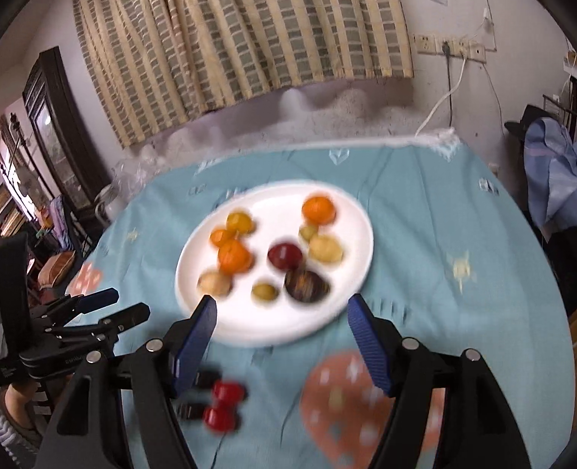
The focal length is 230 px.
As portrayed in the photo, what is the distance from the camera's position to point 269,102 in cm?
87.6

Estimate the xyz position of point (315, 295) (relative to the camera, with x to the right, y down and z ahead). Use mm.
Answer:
(27, 60, 223)

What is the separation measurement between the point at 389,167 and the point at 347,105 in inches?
24.36

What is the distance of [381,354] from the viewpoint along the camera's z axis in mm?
72

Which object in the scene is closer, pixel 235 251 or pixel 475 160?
pixel 235 251

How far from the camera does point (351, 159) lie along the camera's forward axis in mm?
429

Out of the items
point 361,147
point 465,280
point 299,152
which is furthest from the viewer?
point 299,152

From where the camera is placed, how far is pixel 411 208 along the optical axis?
29.3 cm

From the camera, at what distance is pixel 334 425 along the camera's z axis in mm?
144

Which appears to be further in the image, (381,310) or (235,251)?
(235,251)

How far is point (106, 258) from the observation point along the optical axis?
41.3cm

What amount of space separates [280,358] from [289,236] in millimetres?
167

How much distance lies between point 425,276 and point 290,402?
186 millimetres

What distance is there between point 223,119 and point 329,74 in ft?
1.715

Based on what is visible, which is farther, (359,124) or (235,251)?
(359,124)

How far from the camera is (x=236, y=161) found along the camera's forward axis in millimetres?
554

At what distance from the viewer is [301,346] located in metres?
0.214

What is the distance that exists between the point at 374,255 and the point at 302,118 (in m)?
0.838

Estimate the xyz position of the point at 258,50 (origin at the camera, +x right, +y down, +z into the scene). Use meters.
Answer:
(-0.107, -0.688, 0.662)

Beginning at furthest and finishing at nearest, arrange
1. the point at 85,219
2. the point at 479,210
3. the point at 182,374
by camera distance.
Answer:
the point at 85,219
the point at 479,210
the point at 182,374

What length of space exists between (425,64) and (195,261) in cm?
102.0

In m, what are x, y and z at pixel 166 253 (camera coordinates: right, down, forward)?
(-0.213, 0.033, 0.368)

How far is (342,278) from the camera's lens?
24.8cm
